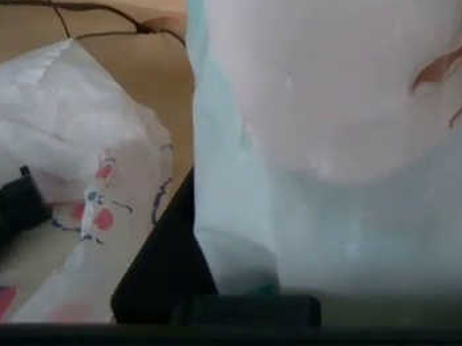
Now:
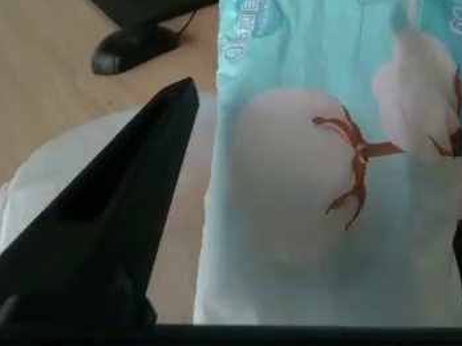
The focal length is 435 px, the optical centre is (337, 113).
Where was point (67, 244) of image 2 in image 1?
on the gripper
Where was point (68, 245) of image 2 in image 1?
on the gripper
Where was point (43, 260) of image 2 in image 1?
on the gripper
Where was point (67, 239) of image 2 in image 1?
on the gripper
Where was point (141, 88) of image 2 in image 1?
out of view
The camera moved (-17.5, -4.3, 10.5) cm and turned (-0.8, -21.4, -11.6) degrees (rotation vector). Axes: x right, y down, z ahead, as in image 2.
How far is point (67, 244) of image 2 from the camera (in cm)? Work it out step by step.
In image 1: it moves with the camera, so can't triangulate
Depth by eye ≈ 7.0 cm
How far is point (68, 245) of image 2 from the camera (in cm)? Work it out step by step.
In image 1: it moves with the camera, so can't triangulate
Depth by eye ≈ 7.0 cm
